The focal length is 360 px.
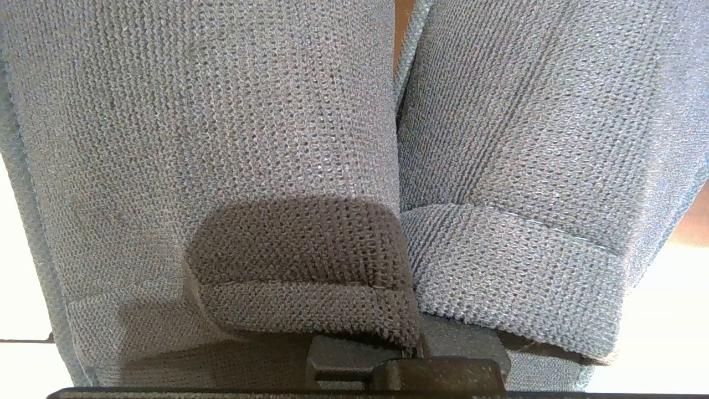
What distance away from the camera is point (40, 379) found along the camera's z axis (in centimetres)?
37.3
